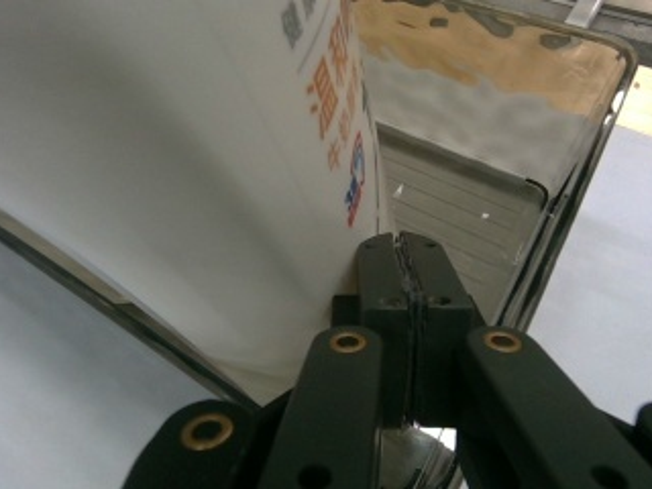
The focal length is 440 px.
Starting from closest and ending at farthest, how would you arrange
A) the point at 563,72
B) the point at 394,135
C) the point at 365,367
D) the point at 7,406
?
the point at 365,367, the point at 563,72, the point at 7,406, the point at 394,135

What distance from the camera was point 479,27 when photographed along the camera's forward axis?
0.524ft

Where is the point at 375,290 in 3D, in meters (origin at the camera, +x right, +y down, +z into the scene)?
(0.010, 0.009, 0.085)

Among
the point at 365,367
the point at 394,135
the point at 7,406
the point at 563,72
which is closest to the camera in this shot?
the point at 365,367

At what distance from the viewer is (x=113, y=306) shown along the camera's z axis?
187 mm

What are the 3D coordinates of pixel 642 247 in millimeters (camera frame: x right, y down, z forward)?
(135, 1, 179)

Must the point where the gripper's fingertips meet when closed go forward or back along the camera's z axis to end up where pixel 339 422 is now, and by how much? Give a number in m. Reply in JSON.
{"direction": "back", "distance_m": 0.056}

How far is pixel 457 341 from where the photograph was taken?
76 mm

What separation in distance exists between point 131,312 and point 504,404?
0.16m

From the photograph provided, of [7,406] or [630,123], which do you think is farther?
[630,123]

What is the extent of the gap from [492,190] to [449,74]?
0.06 metres

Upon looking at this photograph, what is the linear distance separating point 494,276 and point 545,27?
9.5cm

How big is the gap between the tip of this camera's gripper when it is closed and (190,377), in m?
0.10

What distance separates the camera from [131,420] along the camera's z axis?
16.8cm

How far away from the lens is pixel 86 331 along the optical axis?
0.19 metres

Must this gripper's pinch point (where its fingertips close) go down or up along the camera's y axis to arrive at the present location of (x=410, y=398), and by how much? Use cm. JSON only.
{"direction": "down", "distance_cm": 2.2}

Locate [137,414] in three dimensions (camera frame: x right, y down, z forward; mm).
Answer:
(-70, 63, 169)

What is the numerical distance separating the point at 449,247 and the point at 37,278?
183 mm

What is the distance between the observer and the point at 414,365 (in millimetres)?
79

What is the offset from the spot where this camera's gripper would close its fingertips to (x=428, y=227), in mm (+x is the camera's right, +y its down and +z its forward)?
(29, -14, 84)

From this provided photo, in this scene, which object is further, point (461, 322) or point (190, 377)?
point (190, 377)

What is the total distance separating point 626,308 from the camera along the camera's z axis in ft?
0.55

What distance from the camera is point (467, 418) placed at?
0.07m

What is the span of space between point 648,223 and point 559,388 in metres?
0.17

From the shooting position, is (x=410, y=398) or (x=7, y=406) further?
(x=7, y=406)

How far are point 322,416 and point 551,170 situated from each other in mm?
172

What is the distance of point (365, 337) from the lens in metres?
0.07
